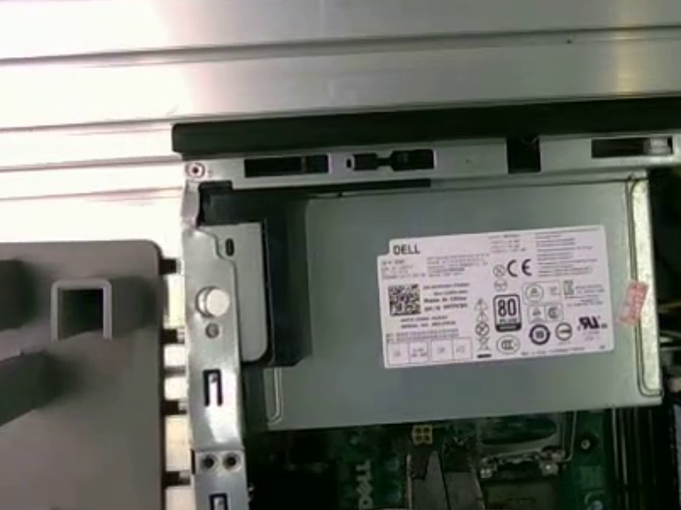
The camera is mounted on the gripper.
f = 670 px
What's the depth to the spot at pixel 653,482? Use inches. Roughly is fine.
14
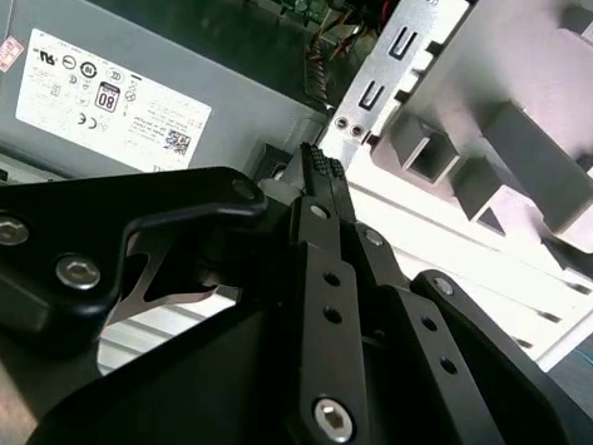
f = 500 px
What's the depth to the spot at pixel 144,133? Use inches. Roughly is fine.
8
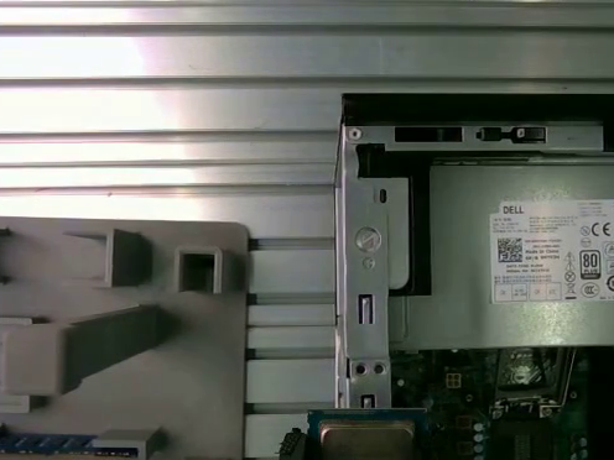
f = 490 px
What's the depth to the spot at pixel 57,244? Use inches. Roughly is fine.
14
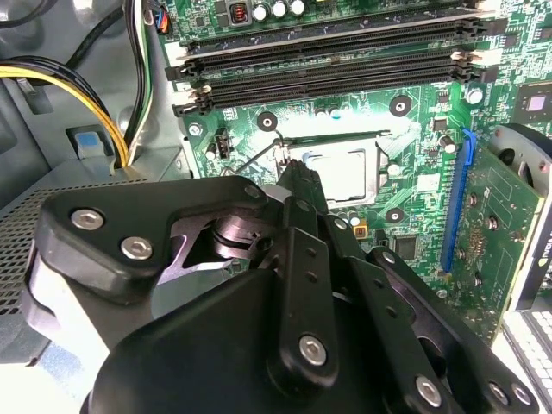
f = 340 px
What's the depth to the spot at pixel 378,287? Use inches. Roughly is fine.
4
